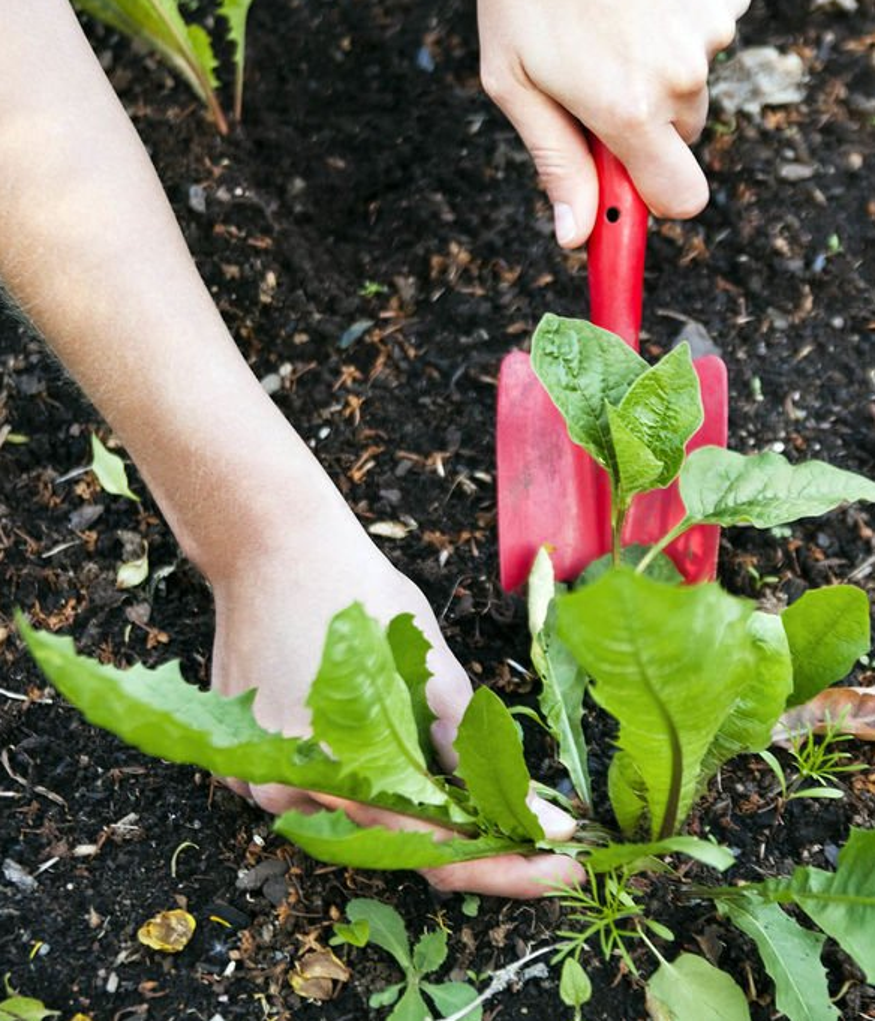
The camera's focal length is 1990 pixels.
Of the spot at pixel (390, 177) and the broad green leaf seen at (201, 727), the more distant from the viewpoint is the spot at pixel (390, 177).
The z-distance from the camera to the red garden trowel is 28 inches.
The image puts the small sprout seen at (110, 471) at a depth of 29 inches.
The distance from the camera to the red trowel handle is 28 inches.
A string stretched from the red trowel handle seen at (616, 248) to the spot at pixel (158, 636) would measure 8 inches.
The depth of the spot at pixel (704, 30) is 28 inches.
The small sprout seen at (110, 471) lies at a distance from the broad green leaf seen at (201, 727) of about 8 inches.
